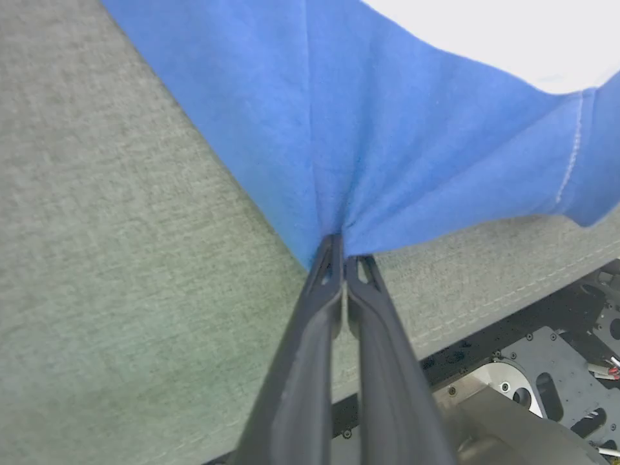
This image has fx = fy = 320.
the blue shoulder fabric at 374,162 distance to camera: 10cm
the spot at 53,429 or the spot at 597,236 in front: the spot at 53,429
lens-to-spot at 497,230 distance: 13cm
